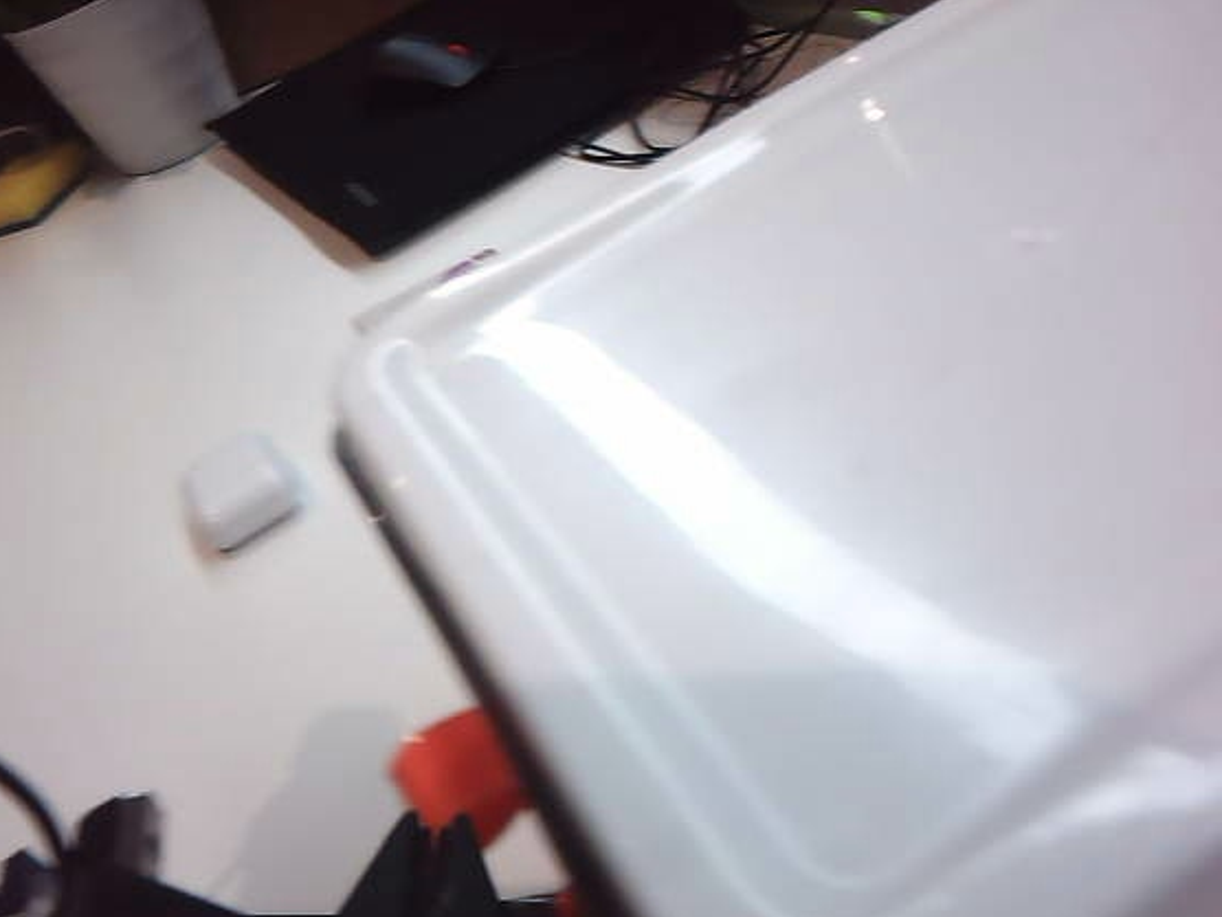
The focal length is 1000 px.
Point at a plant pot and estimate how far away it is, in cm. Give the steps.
Location: (130, 62)
Endpoints: (68, 110), (217, 39)
Apparent size = √((217 − 68)² + (110 − 39)²) = 165 px
True size ≈ 13.6 cm
Distance = focal length × true size / apparent size = 1000 × 13.6 / 165 = 82.4 cm
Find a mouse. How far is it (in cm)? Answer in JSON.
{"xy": [409, 58], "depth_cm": 67.4}
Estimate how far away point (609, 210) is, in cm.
16.5
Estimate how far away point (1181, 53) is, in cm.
14.3
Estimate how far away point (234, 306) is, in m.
0.590
